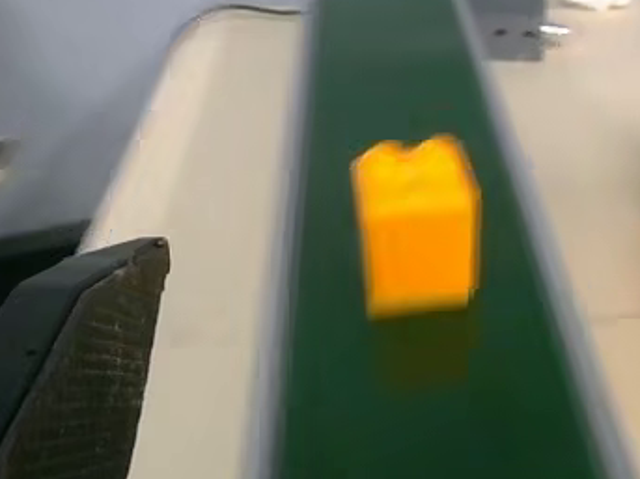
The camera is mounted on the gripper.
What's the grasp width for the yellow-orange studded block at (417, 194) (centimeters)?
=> 3.1 cm
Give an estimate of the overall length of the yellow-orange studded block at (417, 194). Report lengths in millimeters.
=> 45 mm
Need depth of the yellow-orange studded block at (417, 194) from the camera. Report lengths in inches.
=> 7.7 in
